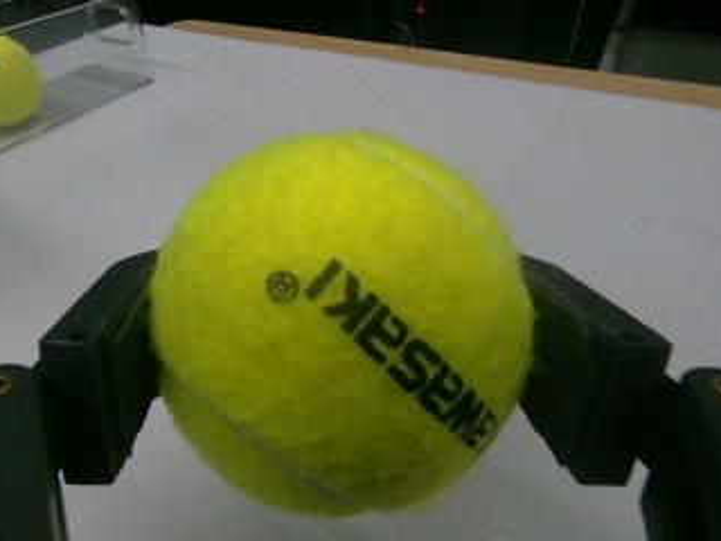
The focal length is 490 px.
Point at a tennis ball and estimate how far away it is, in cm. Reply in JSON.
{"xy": [341, 309], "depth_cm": 6.6}
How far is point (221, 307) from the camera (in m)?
0.069
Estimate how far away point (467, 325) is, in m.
0.068
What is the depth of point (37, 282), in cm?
23.3
